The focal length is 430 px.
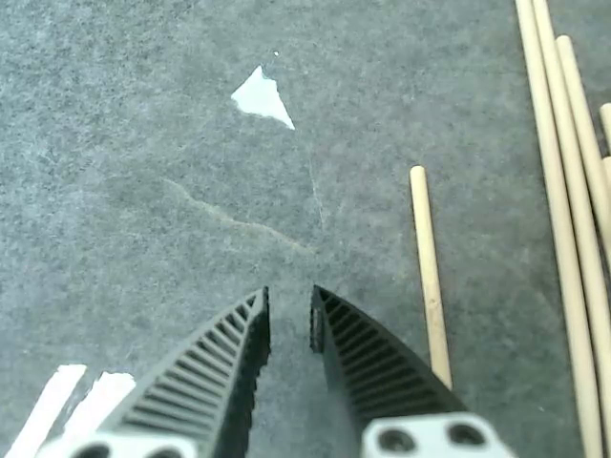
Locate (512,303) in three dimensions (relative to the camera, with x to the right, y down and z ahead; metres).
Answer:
(0.071, 0.025, 0.147)

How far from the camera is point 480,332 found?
0.145 m

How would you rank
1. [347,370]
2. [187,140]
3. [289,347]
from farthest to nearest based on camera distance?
[187,140] → [289,347] → [347,370]

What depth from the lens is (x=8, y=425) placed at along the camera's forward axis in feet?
0.464

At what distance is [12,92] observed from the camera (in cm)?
17.7

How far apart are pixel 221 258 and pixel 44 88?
0.344 feet

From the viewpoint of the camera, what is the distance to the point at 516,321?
0.145 metres

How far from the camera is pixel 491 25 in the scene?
17.7 centimetres

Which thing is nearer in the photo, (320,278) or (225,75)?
(320,278)

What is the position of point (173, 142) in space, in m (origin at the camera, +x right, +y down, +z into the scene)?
(-0.051, -0.034, 0.168)

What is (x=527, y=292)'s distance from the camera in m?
0.148

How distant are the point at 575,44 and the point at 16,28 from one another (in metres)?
0.234

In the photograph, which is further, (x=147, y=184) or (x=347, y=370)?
(x=147, y=184)

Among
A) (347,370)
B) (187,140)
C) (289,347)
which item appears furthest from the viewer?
(187,140)

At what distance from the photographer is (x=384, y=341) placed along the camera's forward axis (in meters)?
0.105

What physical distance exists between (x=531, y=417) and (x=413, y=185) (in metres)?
0.085

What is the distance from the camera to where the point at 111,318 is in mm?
150

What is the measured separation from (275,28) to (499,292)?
13.6cm

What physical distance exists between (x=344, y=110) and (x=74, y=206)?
109mm

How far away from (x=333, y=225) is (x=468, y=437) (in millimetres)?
91

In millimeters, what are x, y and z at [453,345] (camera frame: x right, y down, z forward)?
(50, 39, 144)

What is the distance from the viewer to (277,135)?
16.8cm

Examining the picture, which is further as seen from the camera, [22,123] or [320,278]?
[22,123]
